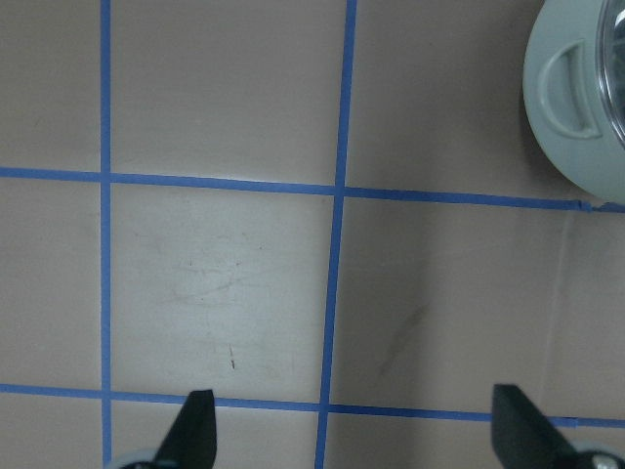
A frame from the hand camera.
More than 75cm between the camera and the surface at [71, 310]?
No.
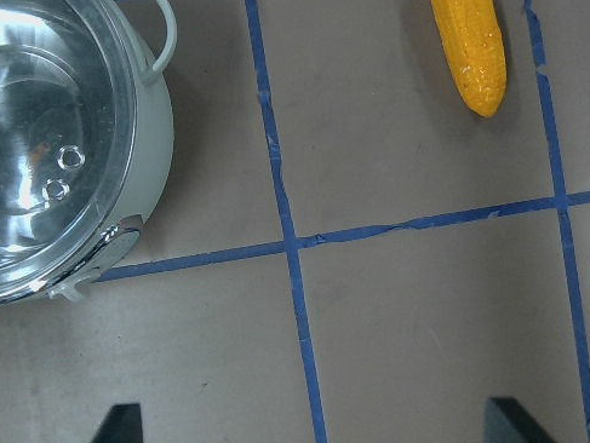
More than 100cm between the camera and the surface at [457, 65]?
No.
